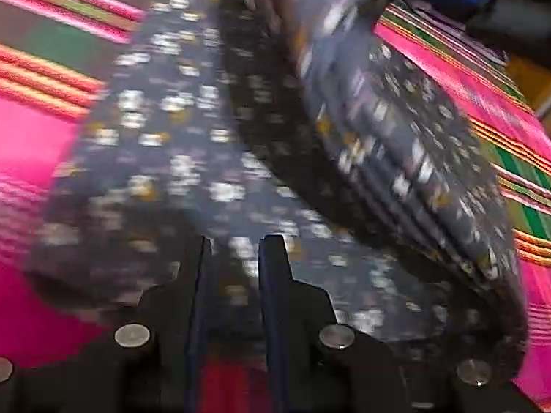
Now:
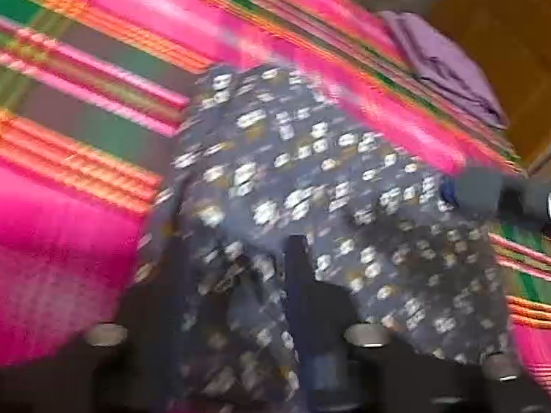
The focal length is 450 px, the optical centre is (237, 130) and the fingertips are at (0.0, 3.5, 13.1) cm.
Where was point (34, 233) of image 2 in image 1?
out of view
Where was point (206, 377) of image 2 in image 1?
[122, 283]
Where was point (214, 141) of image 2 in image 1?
[162, 43]
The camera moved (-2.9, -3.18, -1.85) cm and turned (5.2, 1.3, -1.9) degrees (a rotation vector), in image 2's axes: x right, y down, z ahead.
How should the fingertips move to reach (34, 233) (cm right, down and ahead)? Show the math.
Match in image 1: out of view, so can't triangulate
Depth ≈ 17.4 cm
Right of the camera ≈ -8.7 cm
Down from the camera ≈ 4.4 cm
Offset = (right, down, depth) − fingertips = (-8.7, 4.4, 17.4) − (0.0, 3.5, 13.1) = (-8.7, 0.9, 4.3) cm
Between the fingers? no
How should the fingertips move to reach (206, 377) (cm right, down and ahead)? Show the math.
Match in image 1: (122, 283)
Lens distortion: large, but it has little effect on this depth
With the camera's turn undone = (122, 283) rotated by (-5.2, -1.3, 1.9) degrees = (101, 327)
Shift in x = 101 − 206 = -105 px
Pixels from centre = 101 − 237 = -136 px
Depth = (focal length × move right − pixels from centre × move ahead) ÷ shift = (450 × (-2.9) − (-136) × (-1.85)) ÷ (-105) = (-1305 − 251.6) ÷ (-105) = -1556.6 ÷ (-105) = 14.8 cm
Right of the camera ≈ -1.2 cm
Down from the camera ≈ 9.1 cm
Offset = (right, down, depth) − fingertips = (-1.2, 9.1, 14.8) − (0.0, 3.5, 13.1) = (-1.2, 5.6, 1.7) cm
Between the fingers? no
